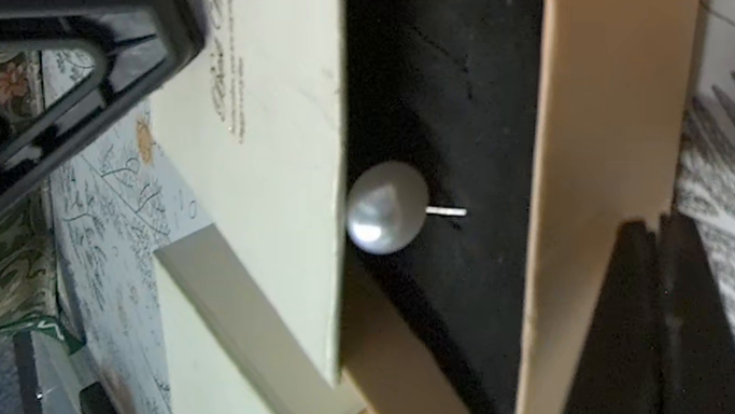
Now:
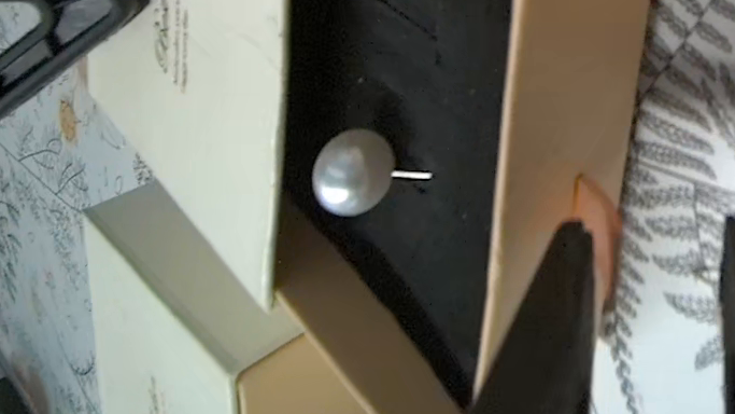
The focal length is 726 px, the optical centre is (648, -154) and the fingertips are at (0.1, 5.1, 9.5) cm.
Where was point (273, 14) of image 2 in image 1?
[329, 68]
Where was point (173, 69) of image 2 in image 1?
[231, 118]
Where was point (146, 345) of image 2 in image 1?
[218, 398]
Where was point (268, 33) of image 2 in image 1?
[324, 89]
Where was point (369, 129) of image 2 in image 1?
[403, 161]
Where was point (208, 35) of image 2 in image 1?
[263, 85]
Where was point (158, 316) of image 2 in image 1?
[229, 372]
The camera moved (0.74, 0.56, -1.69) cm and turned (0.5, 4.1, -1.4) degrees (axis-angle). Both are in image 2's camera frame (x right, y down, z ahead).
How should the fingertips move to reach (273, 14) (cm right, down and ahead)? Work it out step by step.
In image 1: (329, 68)
Lens distortion: small
Corrected for the turn = (329, 68) rotated by (-0.5, -4.1, 1.4) degrees = (258, 74)
Parallax in y = 74 - 14 = 60 px
Pixels from centre = 74 - (-154) = 228 px
Depth = (focal length * move down - pixels from centre * move ahead) / parallax = (726 * 0.56 - 228 * (-1.69)) / 60 = (406.56 - (-385.32)) / 60 = 791.88 / 60 = 13.2 cm
Right of the camera ≈ -6.8 cm
Down from the camera ≈ 2.8 cm
From the fingertips = (right, down, depth) - fingertips = (-6.8, 2.8, 13.2) - (0.1, 5.1, 9.5) = (-6.9, -2.3, 3.7) cm
Between the fingers? no
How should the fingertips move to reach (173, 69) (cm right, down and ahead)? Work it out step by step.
In image 1: (231, 118)
Lens distortion: small
Corrected for the turn = (231, 118) rotated by (-0.5, -4.1, 1.4) degrees = (150, 127)
Parallax in y = 127 - 69 = 58 px
Pixels from centre = 127 - (-154) = 281 px
Depth = (focal length * move down - pixels from centre * move ahead) / parallax = (726 * 0.56 - 281 * (-1.69)) / 58 = (406.56 - (-474.89)) / 58 = 881.45 / 58 = 15.2 cm
Right of the camera ≈ -10.0 cm
Down from the camera ≈ 4.4 cm
From the fingertips = (right, down, depth) - fingertips = (-10.0, 4.4, 15.2) - (0.1, 5.1, 9.5) = (-10.1, -0.7, 5.7) cm
Between the fingers? no
